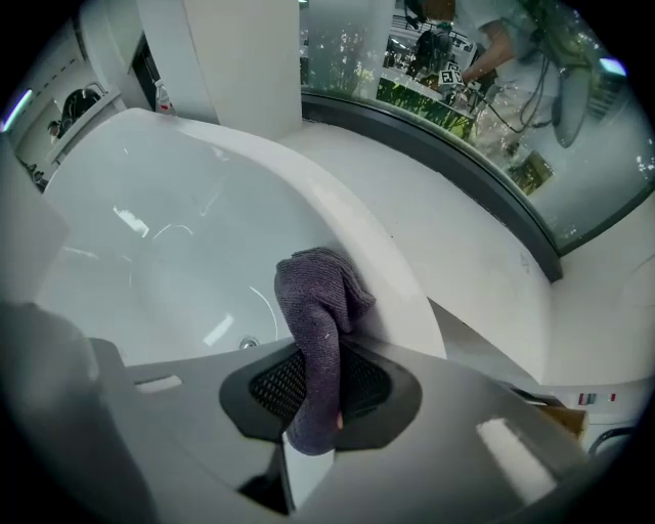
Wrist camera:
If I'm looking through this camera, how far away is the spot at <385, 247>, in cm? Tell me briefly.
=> The camera is separated from the spot at <385, 247> by 9.7 centimetres.
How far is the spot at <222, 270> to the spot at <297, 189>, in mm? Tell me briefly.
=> Between the spot at <222, 270> and the spot at <297, 189>, the distance is 506 millimetres.
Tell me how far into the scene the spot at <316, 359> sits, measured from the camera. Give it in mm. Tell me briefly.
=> The estimated depth of the spot at <316, 359> from the camera is 84 millimetres.
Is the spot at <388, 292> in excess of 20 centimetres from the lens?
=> no
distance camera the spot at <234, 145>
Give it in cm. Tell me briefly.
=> The distance between the lens and the spot at <234, 145> is 11.7 centimetres.
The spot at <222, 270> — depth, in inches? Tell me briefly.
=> Measured from the camera, the spot at <222, 270> is 18.5 inches away.
